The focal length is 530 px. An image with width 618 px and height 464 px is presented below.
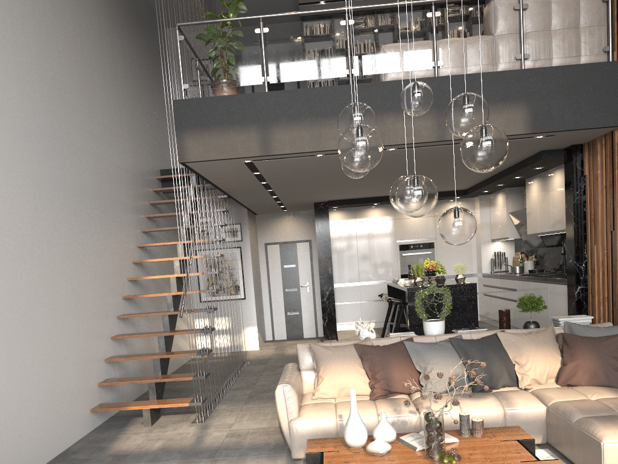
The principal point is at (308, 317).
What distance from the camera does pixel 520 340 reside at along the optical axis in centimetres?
461

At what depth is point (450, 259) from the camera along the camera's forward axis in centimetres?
991

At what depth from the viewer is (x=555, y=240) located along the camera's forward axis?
7.86 meters

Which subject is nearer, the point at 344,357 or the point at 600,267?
the point at 344,357

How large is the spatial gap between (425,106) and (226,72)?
10.5ft

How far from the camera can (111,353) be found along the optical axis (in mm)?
6162

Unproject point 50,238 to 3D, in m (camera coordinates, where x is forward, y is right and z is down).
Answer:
(4.96, -2.43, -0.74)

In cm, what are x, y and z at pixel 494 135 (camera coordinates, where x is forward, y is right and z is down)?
(261, 92, -90)

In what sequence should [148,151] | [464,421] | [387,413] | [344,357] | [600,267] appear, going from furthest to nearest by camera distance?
1. [148,151]
2. [600,267]
3. [344,357]
4. [387,413]
5. [464,421]

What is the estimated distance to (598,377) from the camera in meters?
4.28

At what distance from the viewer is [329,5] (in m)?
8.71

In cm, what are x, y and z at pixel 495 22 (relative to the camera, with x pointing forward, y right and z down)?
(507, 179, -283)

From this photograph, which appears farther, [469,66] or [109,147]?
[109,147]

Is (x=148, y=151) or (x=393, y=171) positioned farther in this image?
(x=148, y=151)

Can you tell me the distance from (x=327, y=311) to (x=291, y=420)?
567 centimetres

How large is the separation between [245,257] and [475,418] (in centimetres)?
706

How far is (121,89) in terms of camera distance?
708cm

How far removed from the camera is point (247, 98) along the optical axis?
5.14 metres

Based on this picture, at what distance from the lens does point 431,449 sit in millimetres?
3093

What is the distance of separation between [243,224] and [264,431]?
221 inches

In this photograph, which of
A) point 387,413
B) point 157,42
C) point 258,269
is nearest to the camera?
point 387,413

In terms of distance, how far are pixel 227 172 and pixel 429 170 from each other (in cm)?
268

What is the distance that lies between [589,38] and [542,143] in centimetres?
102
